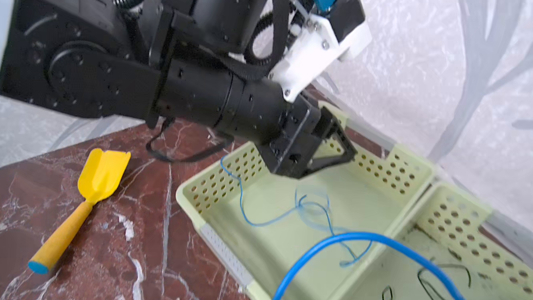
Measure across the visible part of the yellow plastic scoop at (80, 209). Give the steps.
Actual size ≈ 19.6 cm
Edge pixels: (45, 273), (114, 150)
Size in pixels = √((114 - 45)² + (273 - 150)²) = 141 px
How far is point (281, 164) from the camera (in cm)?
23.5
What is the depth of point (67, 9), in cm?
13.6
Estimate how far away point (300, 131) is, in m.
0.22
